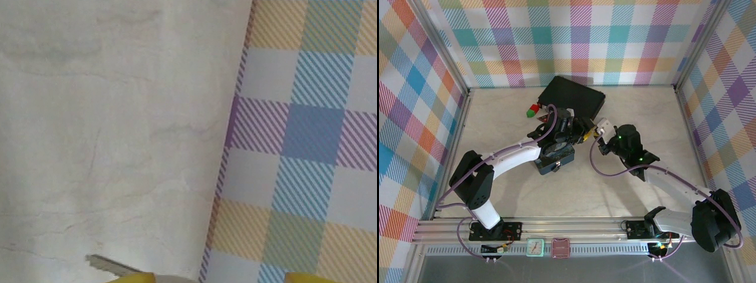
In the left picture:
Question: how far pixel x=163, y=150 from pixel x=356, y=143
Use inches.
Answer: About 12.4 in, straight-line.

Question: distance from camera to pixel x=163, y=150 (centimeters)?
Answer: Close to 45.1 cm.

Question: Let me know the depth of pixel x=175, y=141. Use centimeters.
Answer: Looks like 47.2 cm.

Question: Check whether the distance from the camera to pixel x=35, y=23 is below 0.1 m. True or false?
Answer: False

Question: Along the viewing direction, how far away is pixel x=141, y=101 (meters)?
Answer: Estimated at 0.395 m.

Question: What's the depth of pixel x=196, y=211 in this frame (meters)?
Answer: The depth is 0.558 m.

